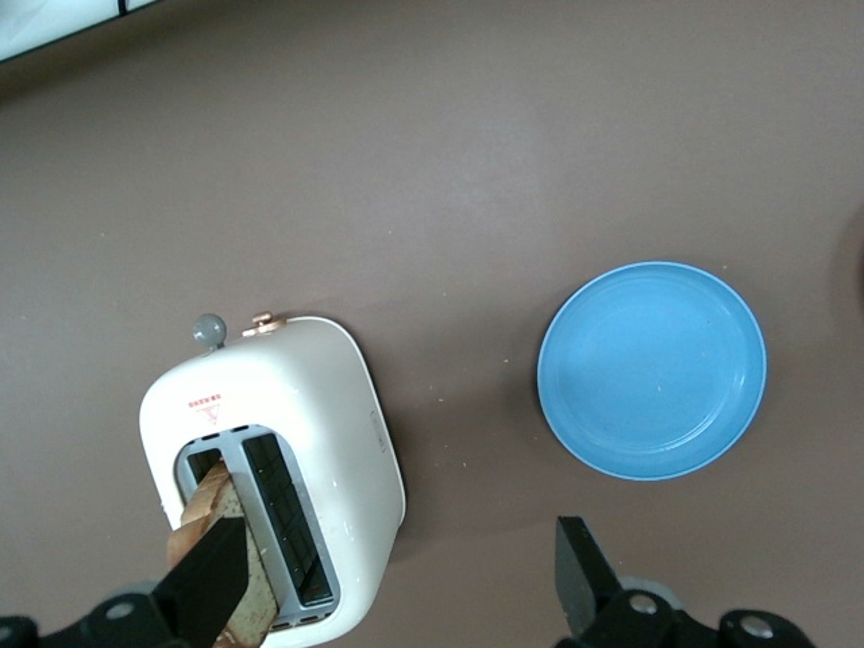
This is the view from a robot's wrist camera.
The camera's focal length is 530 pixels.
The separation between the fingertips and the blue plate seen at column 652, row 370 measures 37.8 cm.
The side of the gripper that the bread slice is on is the left.
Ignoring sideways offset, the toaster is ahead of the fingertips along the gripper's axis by 17.8 cm.
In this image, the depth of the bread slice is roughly 33.0 cm.
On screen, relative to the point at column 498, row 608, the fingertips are higher.
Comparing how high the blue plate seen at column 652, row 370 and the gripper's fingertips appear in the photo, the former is higher.
